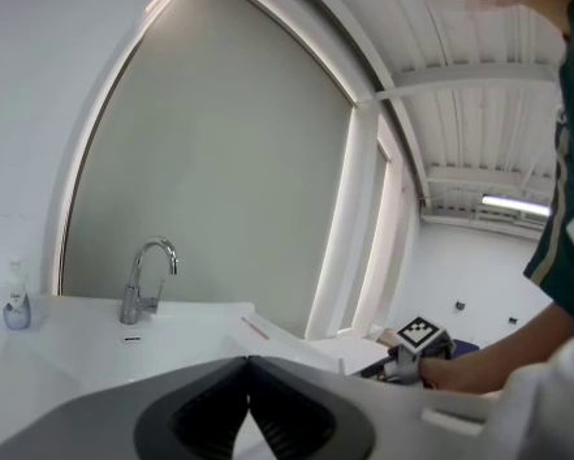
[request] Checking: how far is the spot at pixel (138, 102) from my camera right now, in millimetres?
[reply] Approx. 525 mm
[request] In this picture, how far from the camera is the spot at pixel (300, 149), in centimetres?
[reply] Approx. 116.8 cm
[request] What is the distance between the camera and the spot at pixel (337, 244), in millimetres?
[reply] Approx. 1515 mm
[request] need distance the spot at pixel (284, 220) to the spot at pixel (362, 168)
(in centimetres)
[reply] Approx. 87.7 cm
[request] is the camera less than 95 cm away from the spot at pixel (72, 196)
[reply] Yes
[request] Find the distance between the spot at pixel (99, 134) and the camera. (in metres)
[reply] Approx. 0.441 m
